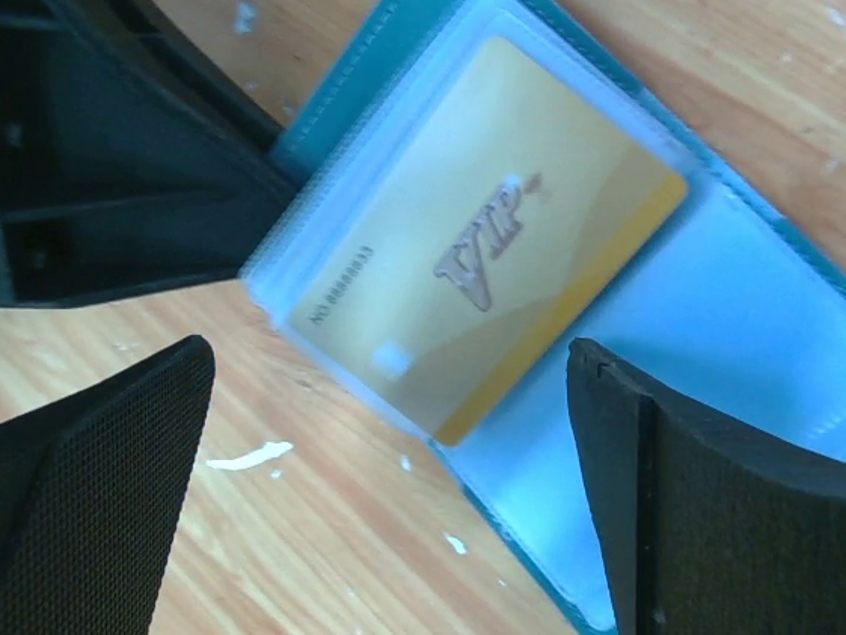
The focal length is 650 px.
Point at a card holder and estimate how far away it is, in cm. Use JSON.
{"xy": [729, 311], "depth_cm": 14.2}
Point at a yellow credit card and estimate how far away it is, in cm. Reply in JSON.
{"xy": [521, 198], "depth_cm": 14.4}
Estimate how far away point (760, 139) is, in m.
0.14
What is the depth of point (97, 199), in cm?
14.2
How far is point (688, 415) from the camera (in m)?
0.10
